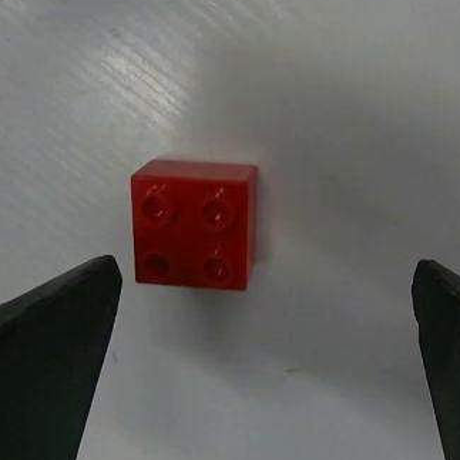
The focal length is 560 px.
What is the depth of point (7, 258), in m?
0.177
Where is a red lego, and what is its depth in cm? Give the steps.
Pixel: (194, 207)
Opposite edges: (190, 285), (195, 161)
Apparent size = √((195 - 190)² + (285 - 161)²) = 124 px
Real size ≈ 3.4 cm
Distance = focal length × real size / apparent size = 560 × 3.4 / 124 = 15.4 cm
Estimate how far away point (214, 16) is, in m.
0.149
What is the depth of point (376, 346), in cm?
17.4
